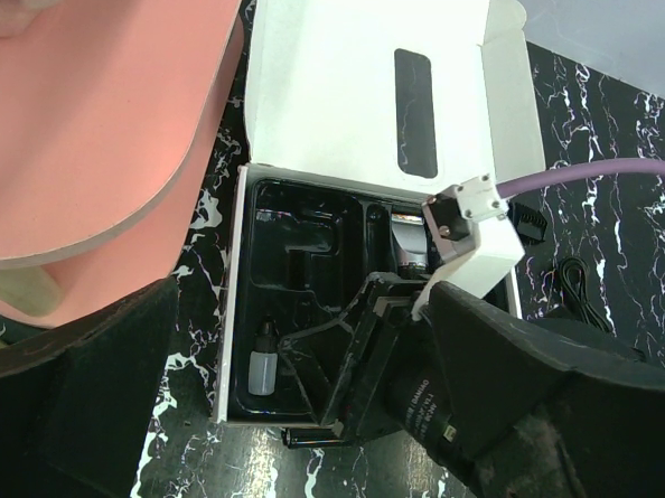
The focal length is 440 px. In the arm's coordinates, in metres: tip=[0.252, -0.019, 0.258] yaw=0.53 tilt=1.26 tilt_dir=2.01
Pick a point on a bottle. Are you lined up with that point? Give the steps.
Bottle: at (263, 358)
Where the gripper would land if lowered straight down: (229, 351)
Error right in the picture ≈ 0.028 m
Error up in the picture ≈ -0.004 m
Picture right, in the arm's axes = (cos(yaw), sin(yaw)) = (cos(0.53), sin(0.53)) = (0.863, 0.506)
Picture up, in the arm's axes = (-sin(yaw), cos(yaw)) = (-0.506, 0.863)
Move = error right · picture right + error up · picture up = 0.028 · (0.863, 0.506) + (-0.004) · (-0.506, 0.863) = (0.026, 0.011) m
Target = tip + move = (0.252, -0.019) + (0.026, 0.011) = (0.278, -0.008) m
Distance to move = √(0.026² + 0.011²) = 0.028 m
Lined up (within 0.02 m)? 0.028 ≥ 0.02, so no
